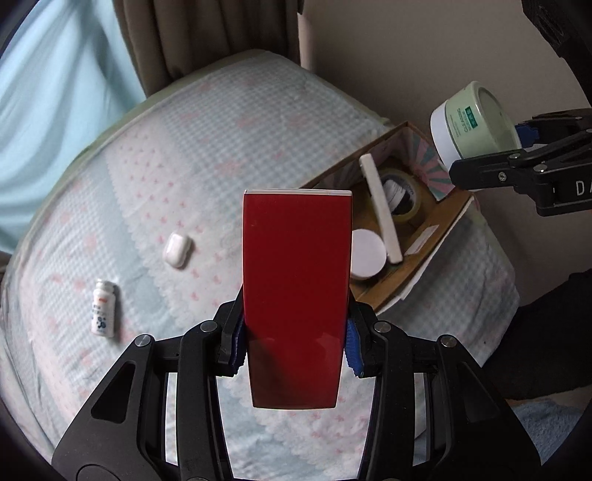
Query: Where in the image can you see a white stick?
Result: column 381, row 211
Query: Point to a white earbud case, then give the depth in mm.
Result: column 177, row 249, 341 millimetres
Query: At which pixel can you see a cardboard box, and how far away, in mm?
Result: column 433, row 225, 308 millimetres
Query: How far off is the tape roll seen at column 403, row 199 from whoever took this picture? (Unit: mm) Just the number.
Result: 339
